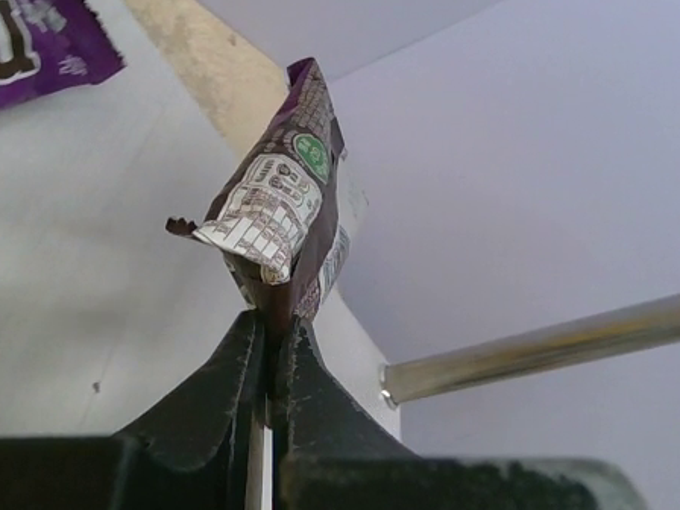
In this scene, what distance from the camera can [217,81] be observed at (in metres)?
0.455

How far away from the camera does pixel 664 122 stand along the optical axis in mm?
508

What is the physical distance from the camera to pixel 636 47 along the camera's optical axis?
0.525m

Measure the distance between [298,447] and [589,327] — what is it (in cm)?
31.3

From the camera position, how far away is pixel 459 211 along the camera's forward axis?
1.873ft

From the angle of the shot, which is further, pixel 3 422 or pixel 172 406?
pixel 3 422

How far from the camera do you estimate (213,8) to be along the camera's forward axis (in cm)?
48.3

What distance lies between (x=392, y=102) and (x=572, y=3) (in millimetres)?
190

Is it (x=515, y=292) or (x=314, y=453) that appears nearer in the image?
(x=314, y=453)

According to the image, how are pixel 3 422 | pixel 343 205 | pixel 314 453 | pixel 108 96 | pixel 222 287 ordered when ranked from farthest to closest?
pixel 222 287 > pixel 108 96 > pixel 343 205 > pixel 3 422 > pixel 314 453

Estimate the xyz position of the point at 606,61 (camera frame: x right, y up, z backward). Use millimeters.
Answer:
(237, 173, -534)

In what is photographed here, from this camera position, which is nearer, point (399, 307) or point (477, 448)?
point (477, 448)

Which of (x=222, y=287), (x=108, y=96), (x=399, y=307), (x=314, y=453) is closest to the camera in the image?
(x=314, y=453)

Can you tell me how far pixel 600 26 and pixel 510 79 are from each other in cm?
8.7

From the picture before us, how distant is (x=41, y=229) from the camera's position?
6.72 inches

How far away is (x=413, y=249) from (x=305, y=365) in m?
0.477

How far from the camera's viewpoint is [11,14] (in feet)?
0.521

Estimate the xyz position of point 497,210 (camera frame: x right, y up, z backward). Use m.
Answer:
(0.145, 0.042, -0.556)

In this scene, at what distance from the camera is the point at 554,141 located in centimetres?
54.4

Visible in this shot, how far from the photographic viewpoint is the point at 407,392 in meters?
0.386

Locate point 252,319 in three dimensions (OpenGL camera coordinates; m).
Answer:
(-0.020, -0.015, -0.138)

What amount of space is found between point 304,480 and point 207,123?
0.264 meters

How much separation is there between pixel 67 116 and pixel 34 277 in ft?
0.208
